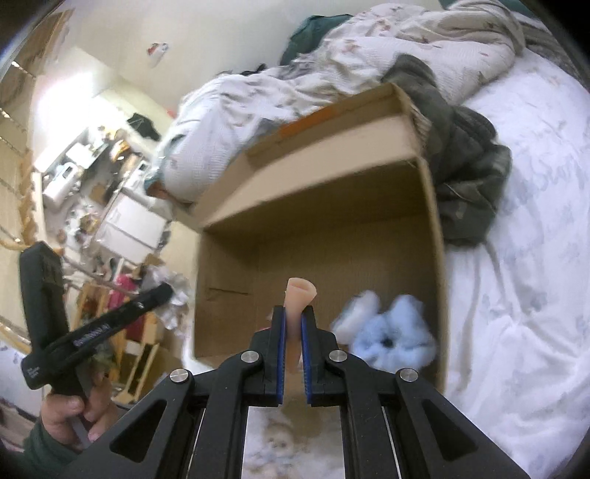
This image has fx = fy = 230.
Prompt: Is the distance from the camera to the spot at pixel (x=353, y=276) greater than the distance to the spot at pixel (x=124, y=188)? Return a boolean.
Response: False

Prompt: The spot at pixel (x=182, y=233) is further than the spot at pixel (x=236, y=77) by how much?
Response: 1.394 meters.

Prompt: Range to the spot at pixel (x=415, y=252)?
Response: 0.214 meters.

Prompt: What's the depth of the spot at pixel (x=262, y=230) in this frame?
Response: 0.298 meters.

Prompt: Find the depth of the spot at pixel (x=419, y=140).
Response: 0.130 meters.

